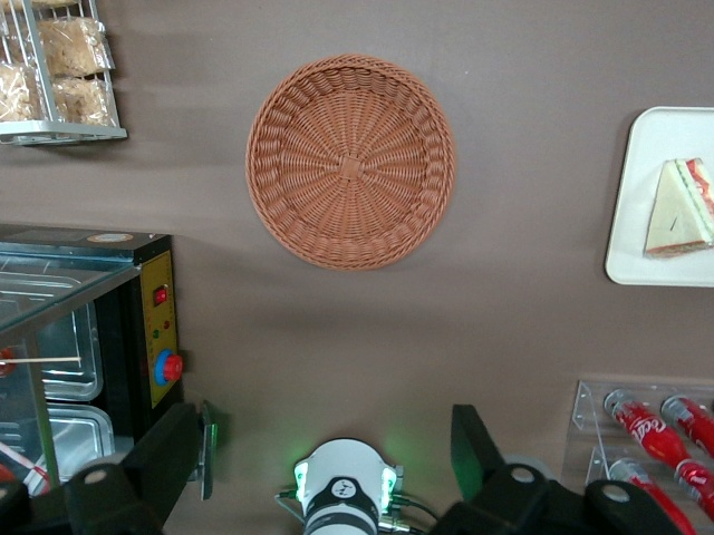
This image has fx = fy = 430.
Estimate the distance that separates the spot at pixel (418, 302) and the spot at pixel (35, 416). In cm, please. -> 52.5
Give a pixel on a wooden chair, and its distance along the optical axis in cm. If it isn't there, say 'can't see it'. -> can't see it
